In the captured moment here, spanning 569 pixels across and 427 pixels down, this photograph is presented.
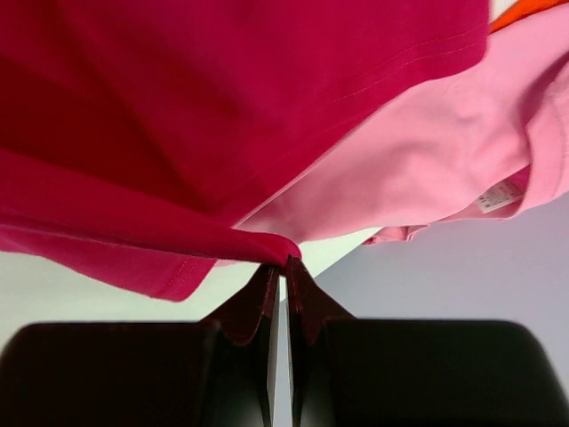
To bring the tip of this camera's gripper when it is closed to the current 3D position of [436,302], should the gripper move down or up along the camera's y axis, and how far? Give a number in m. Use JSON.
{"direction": "down", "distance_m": 0.074}

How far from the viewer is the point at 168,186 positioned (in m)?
0.129

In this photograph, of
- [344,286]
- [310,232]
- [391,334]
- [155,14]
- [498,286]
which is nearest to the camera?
[391,334]

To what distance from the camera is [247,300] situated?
0.093m

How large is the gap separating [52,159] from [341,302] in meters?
0.358

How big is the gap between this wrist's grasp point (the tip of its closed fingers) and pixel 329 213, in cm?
4.6

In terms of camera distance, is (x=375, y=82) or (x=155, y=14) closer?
(x=155, y=14)

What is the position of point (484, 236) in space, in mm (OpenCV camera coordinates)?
(208, 25, 356)

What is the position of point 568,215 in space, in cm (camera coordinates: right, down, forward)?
(27.0, 0.3, 32.5)

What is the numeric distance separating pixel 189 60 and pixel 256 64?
0.074 feet

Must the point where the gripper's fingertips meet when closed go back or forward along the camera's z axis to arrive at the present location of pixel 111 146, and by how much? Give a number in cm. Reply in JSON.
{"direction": "back", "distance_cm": 3.3}

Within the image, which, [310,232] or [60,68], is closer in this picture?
[60,68]

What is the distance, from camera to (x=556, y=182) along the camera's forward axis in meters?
0.227

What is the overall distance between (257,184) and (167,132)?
4.0 centimetres

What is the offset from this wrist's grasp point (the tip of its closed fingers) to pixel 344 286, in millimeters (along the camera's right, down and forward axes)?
(75, 67, 269)

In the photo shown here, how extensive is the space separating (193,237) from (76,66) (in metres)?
0.064

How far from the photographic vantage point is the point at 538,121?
20.7 cm

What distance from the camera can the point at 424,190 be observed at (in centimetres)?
20.9

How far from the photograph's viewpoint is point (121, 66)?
0.102 m

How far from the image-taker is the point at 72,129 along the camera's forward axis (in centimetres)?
10.9

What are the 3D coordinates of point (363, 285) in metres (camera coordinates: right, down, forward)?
(0.095, 0.085, 0.407)

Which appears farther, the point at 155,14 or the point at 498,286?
the point at 498,286

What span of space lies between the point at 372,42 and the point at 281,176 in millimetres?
65

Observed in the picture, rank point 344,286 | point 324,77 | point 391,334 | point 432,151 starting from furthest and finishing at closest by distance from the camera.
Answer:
1. point 344,286
2. point 432,151
3. point 324,77
4. point 391,334

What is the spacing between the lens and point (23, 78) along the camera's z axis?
9.6cm

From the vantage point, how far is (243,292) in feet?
0.324
